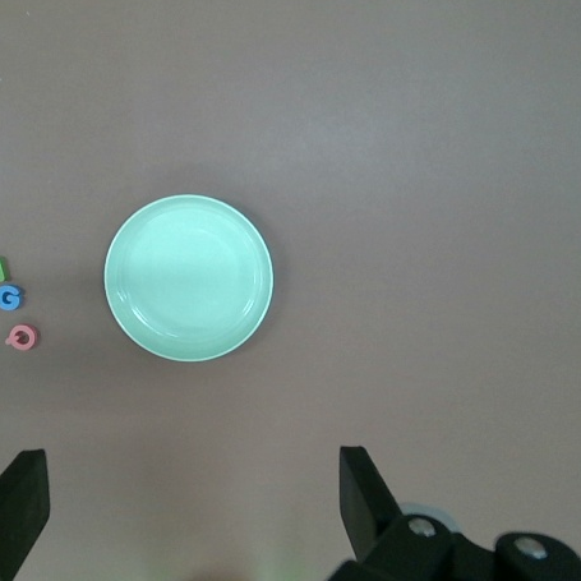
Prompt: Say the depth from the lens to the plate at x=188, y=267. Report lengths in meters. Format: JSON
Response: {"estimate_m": 0.599}

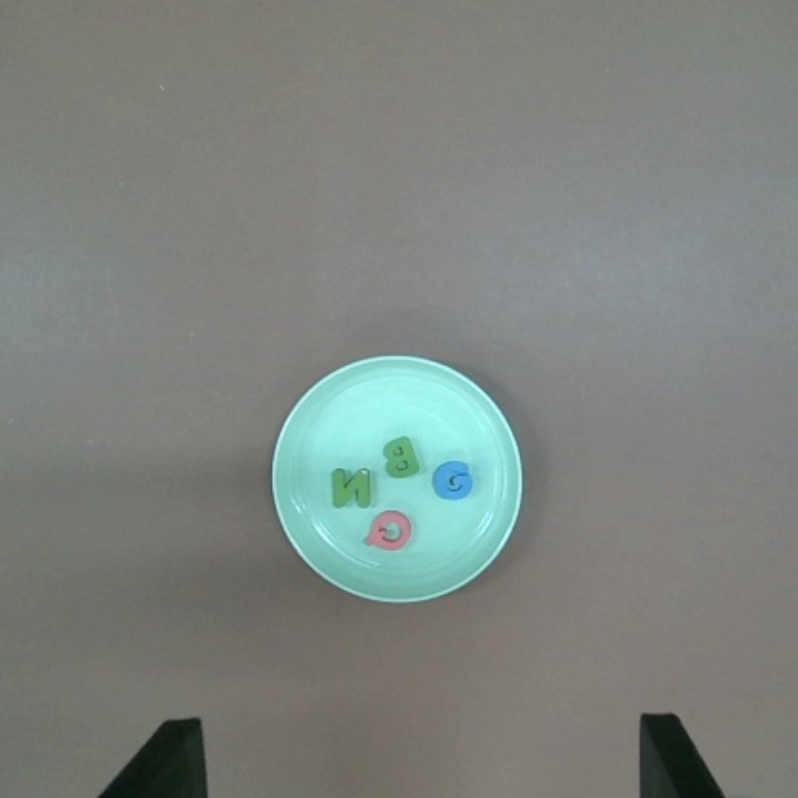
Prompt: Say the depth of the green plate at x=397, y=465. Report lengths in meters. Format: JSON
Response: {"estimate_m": 0.601}

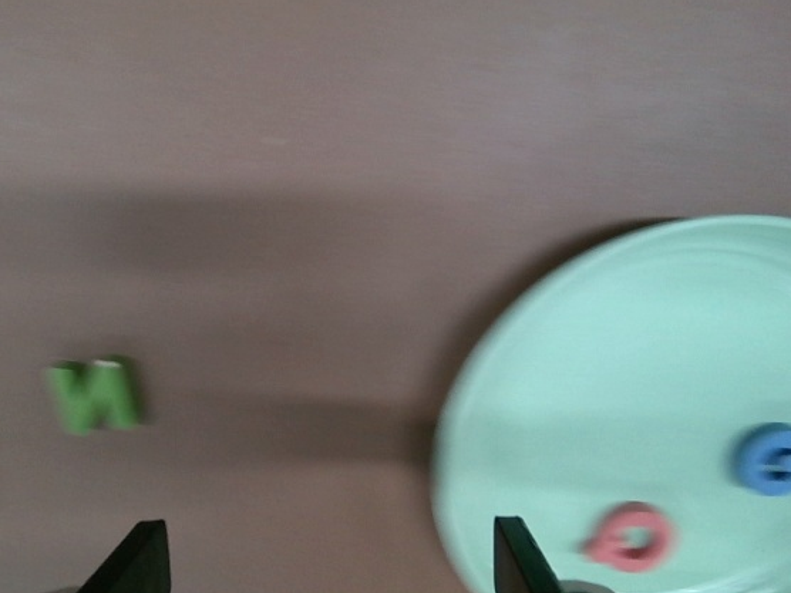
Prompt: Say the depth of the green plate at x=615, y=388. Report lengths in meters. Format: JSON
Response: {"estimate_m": 0.226}

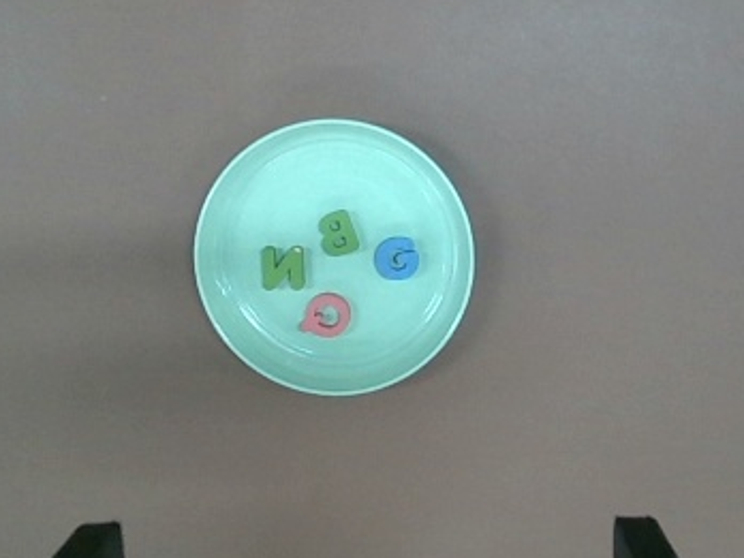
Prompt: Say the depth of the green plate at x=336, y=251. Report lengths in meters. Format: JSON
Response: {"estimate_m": 0.603}

